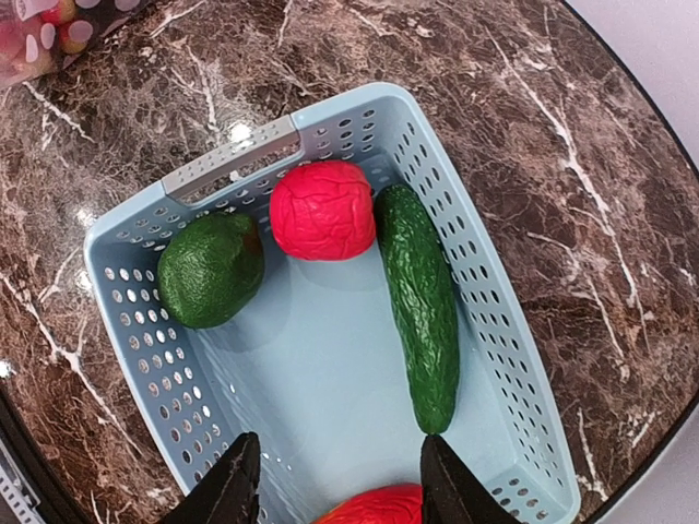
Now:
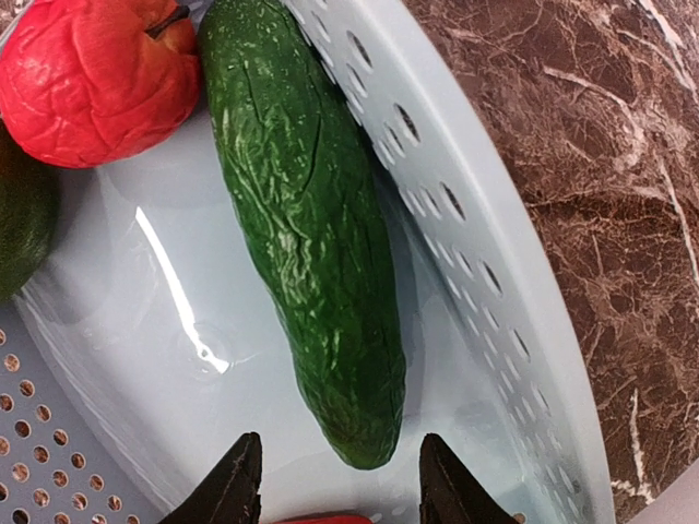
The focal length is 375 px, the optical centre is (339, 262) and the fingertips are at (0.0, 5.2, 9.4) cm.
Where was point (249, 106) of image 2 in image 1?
[413, 251]
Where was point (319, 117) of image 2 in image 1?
[439, 260]
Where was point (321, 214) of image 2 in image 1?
[440, 299]
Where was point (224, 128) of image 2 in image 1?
[400, 258]
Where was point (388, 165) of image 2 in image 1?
[460, 282]
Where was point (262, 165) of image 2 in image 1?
[418, 277]
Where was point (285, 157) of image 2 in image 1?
[427, 275]
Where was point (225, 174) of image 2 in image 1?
[388, 278]
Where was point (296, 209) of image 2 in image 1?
[431, 296]
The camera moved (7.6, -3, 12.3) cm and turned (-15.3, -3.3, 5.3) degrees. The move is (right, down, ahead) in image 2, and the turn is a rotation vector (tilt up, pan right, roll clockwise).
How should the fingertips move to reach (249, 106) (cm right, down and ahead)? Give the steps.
Same point in image 1: (413, 251)
Lens distortion: large, but it mostly cancels out here
With the camera's turn undone = (413, 251) rotated by (15.3, 3.3, -5.3) degrees = (434, 138)
Parallax in x = 434 - 249 = 185 px
Pixels from centre = 434 - 339 = 95 px
Depth = (focal length · move right - pixels from centre · move ahead) / parallax = (375 · 7.6 - 95 · 12.3) / 185 = (2850 - 1168.5) / 185 = 1681.5 / 185 = 9.1 cm
Right of the camera ≈ -2.4 cm
Down from the camera ≈ -4.1 cm
Offset = (right, down, depth) - fingertips = (-2.4, -4.1, 9.1) - (0.0, 5.2, 9.4) = (-2.4, -9.3, -0.3) cm
If I closed now, would that point be between the fingertips? no
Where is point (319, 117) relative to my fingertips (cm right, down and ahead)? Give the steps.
Same point in image 1: (439, 260)
Lens distortion: small
With the camera's turn undone = (439, 260) rotated by (15.3, 3.3, -5.3) degrees = (462, 145)
Parallax in x = 462 - 319 = 143 px
Pixels from centre = 462 - 339 = 123 px
Depth = (focal length · move right - pixels from centre · move ahead) / parallax = (375 · 7.6 - 123 · 12.3) / 143 = (2850 - 1512.9) / 143 = 1337.1 / 143 = 9.4 cm
Right of the camera ≈ -0.5 cm
Down from the camera ≈ -3.8 cm
Offset = (right, down, depth) - fingertips = (-0.5, -3.8, 9.4) - (0.0, 5.2, 9.4) = (-0.5, -9.0, 0.0) cm
If I closed now, would that point be between the fingertips? no
